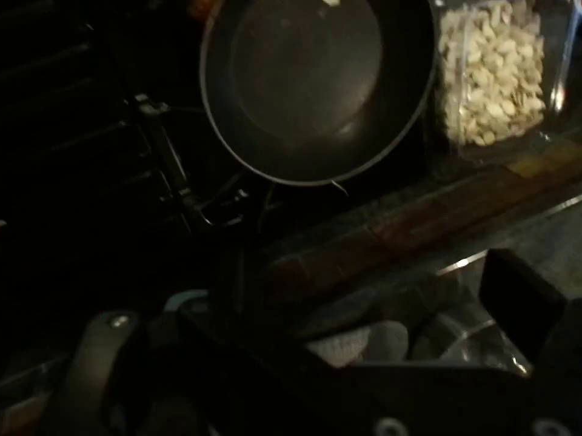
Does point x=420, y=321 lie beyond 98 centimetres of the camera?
No
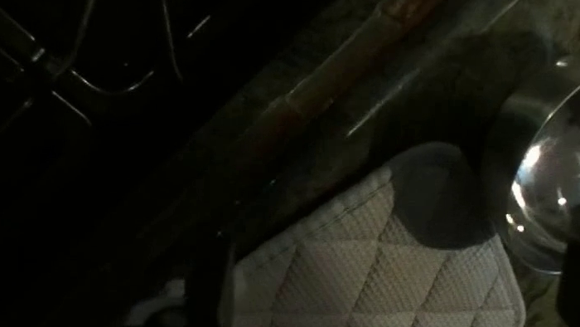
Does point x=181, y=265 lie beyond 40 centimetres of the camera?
No
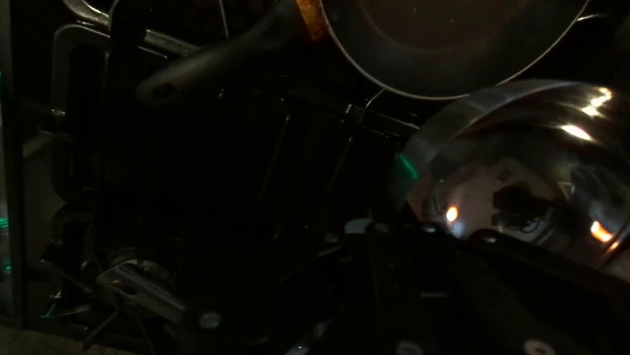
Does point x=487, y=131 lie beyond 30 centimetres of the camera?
No
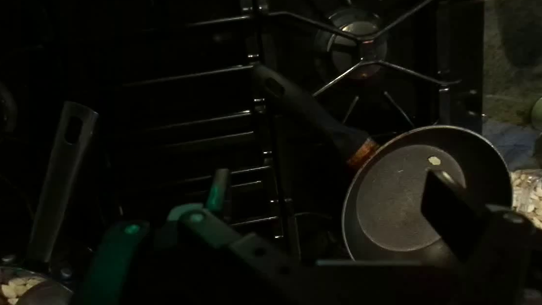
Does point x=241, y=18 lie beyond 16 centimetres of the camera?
Yes
